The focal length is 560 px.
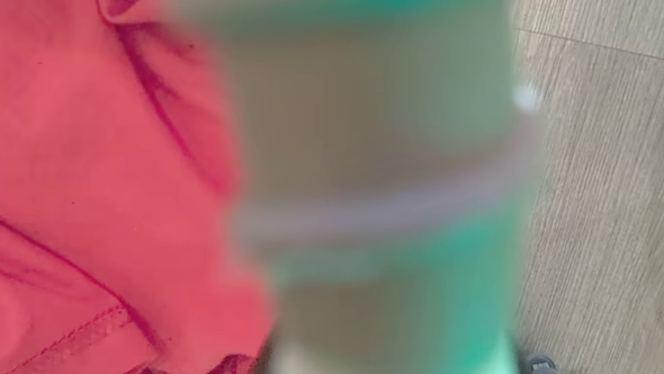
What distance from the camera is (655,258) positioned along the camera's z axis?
389mm

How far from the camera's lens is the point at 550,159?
0.39 m

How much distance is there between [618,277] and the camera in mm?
397

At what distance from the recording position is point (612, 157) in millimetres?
378

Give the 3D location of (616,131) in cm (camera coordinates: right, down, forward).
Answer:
(20.1, -3.8, 37.5)

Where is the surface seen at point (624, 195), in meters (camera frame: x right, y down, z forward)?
(0.207, 0.007, 0.381)

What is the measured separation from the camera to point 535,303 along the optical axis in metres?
0.41

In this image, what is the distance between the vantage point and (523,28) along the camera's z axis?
364 millimetres

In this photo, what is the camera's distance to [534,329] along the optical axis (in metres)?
0.42

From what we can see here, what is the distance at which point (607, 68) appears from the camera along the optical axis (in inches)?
14.55

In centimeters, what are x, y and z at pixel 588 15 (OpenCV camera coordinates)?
(17.9, -11.9, 36.4)

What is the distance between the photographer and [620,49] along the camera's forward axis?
36.5 centimetres
